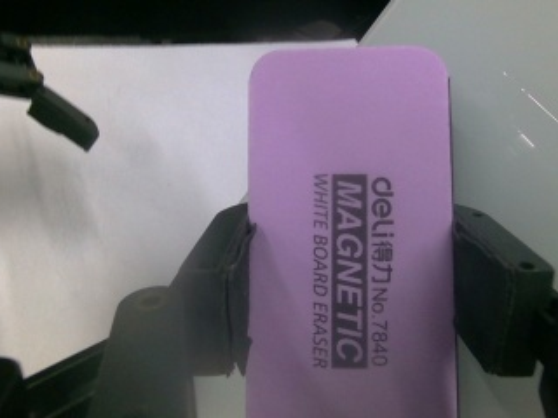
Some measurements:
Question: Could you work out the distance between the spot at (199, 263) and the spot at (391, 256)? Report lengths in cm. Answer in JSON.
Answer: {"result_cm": 4.2}

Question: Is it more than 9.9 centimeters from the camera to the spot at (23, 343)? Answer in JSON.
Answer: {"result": true}

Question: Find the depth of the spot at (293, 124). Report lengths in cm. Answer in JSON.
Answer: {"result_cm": 9.2}

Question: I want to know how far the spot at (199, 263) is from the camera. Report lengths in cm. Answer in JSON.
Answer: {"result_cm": 7.4}

